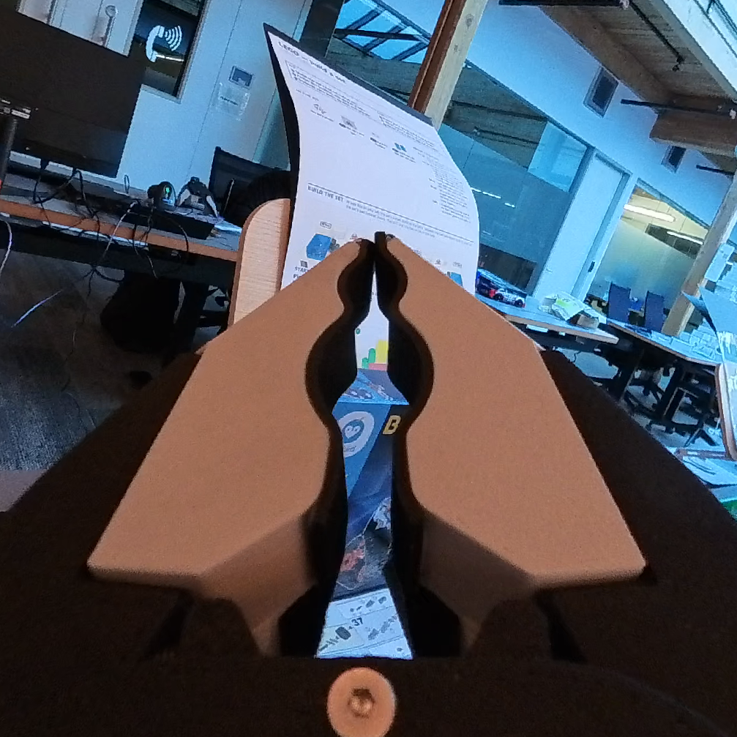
1. Which one's further back, point (566, 430) or point (11, 491)?
point (11, 491)
2. How much distance separates the camera from the white printed sheet located at (376, 156)?
0.610 meters
3. Using depth, how far is the white printed sheet located at (376, 156) from point (0, 397)?
1.892 meters
